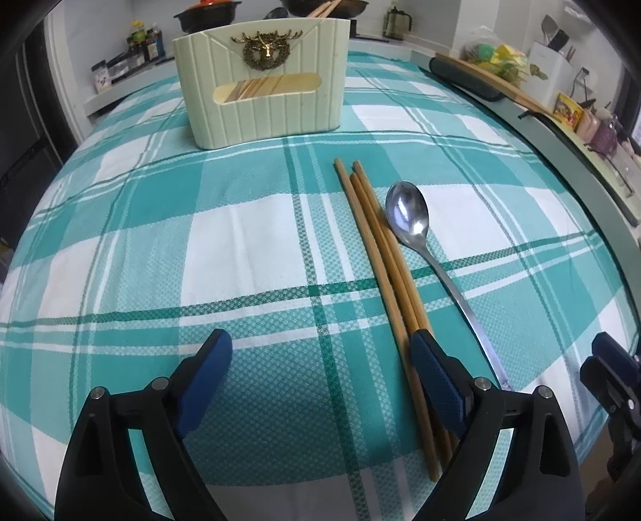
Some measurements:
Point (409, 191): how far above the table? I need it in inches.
0.9 inches.

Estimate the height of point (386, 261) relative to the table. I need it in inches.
0.0 inches.

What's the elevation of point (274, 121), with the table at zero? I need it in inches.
0.7 inches.

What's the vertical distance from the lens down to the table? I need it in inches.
4.8 inches.

